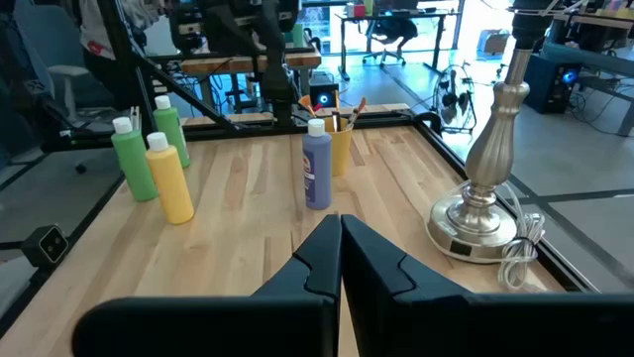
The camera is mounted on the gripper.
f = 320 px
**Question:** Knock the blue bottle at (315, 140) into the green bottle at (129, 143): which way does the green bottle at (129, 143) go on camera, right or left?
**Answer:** left

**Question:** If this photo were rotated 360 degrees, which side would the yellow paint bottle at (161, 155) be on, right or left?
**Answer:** left

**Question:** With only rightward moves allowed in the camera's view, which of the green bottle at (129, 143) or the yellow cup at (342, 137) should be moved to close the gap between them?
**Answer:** the green bottle

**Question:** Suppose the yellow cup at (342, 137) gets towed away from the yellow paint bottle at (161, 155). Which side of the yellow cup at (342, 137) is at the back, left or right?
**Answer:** left

